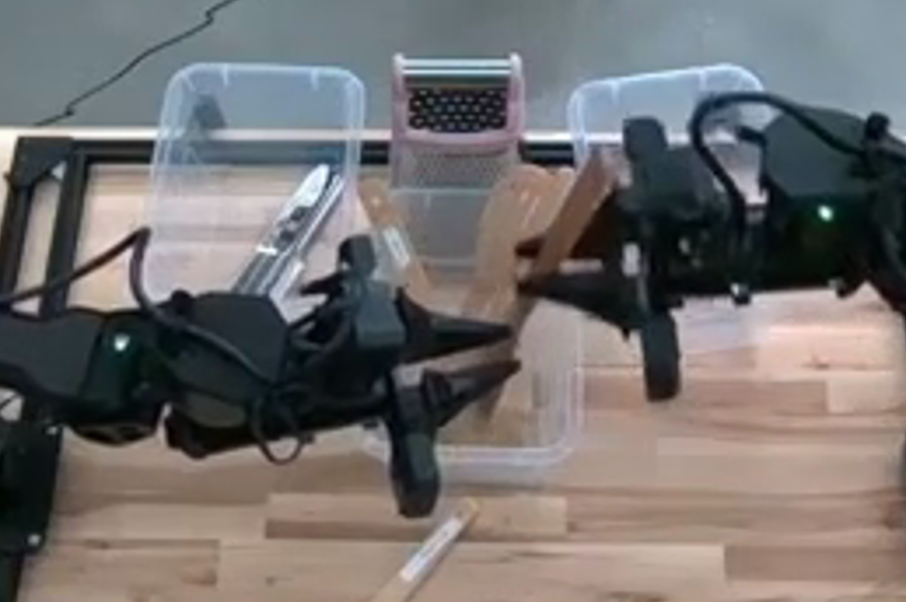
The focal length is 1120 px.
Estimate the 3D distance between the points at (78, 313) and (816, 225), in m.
0.429
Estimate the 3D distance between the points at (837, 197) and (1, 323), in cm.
47.8
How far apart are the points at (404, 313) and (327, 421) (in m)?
0.084
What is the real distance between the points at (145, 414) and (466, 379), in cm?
19.3
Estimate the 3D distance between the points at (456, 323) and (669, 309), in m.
0.139
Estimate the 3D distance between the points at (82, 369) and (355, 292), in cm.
16.6
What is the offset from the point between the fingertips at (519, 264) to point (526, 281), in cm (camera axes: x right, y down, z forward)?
0.4, 1.2, -0.9
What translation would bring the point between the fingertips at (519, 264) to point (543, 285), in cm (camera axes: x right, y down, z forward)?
1.5, 1.4, -1.2
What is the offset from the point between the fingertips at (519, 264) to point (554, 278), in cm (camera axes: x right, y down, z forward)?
2.1, 1.0, -2.0
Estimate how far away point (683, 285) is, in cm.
68.3
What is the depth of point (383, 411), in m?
0.682
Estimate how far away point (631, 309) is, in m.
0.677
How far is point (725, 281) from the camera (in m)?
0.679
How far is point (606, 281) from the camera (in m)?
0.678
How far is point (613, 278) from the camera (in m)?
0.674
